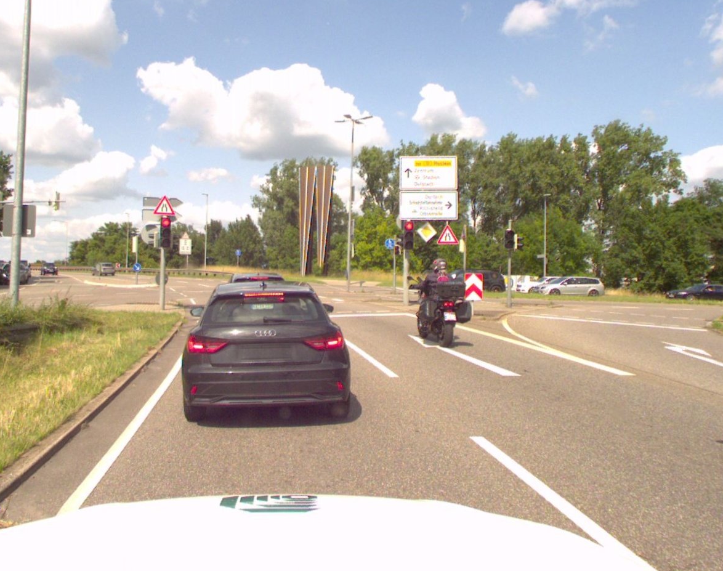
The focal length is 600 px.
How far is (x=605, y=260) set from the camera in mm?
85900

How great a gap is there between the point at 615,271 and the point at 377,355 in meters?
83.1

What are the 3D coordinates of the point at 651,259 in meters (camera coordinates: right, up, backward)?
(35.62, 3.35, -83.38)

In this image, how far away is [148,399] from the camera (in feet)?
21.9

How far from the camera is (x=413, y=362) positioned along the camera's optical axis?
996 centimetres

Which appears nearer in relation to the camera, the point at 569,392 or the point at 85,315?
the point at 569,392

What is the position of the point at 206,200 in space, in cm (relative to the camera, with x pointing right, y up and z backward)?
(-1598, 854, -5856)

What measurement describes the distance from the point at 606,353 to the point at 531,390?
13.8 ft

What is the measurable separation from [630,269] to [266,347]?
85.7 meters

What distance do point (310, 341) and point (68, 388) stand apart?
3201 mm

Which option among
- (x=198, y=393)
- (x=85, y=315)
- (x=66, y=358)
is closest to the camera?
(x=198, y=393)

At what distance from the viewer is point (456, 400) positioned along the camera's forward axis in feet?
23.6

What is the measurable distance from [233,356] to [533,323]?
1287cm

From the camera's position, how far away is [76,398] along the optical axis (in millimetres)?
6206

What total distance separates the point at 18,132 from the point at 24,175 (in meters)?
0.80

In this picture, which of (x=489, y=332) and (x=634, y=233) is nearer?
(x=489, y=332)

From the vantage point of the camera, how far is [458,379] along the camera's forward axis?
8516 millimetres

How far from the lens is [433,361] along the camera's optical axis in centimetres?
1002

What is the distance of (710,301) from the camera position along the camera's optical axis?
40.7 metres

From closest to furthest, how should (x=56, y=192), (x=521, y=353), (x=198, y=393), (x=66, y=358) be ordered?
(x=198, y=393) → (x=66, y=358) → (x=521, y=353) → (x=56, y=192)

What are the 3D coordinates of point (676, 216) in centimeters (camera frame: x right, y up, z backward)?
(3993, 906, -8620)

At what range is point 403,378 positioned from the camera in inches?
334

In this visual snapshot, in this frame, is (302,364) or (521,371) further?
(521,371)
